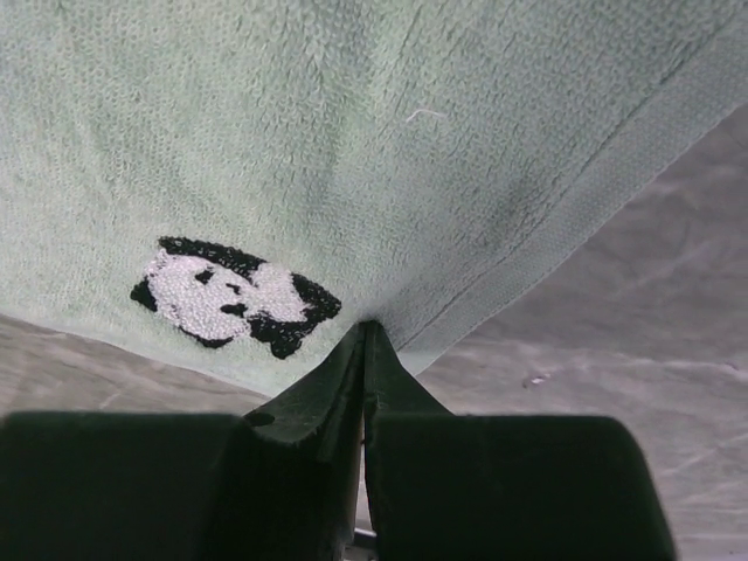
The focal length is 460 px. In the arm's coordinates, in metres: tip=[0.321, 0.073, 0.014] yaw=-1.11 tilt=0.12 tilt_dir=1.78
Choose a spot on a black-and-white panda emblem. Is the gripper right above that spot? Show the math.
Black-and-white panda emblem: at (234, 295)
Where the gripper would land: (366, 334)
Gap right in the picture ≈ -0.039 m
Gap up in the picture ≈ 0.018 m
Picture right, in the arm's axes = (cos(yaw), sin(yaw)) = (cos(-1.11), sin(-1.11)) = (0.445, -0.896)
Picture up, in the arm's axes = (-sin(yaw), cos(yaw)) = (0.896, 0.445)
Move = gap right * picture right + gap up * picture up = -0.039 * (0.445, -0.896) + 0.018 * (0.896, 0.445) = (-0.001, 0.043) m
Target = tip + move = (0.321, 0.073) + (-0.001, 0.043) = (0.320, 0.116) m
Length of the move = sqrt((-0.001)^2 + 0.043^2) = 0.043 m
Lined up (within 0.02 m)? 0.043 >= 0.02, so no
